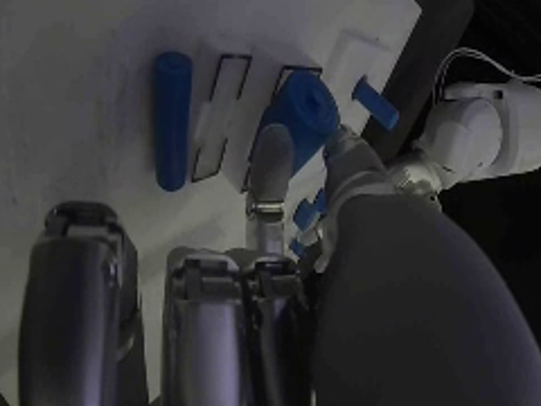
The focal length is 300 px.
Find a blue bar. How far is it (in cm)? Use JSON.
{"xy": [174, 120], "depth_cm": 11.0}
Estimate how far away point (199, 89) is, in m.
0.124
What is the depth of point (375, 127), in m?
0.410
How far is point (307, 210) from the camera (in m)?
0.308
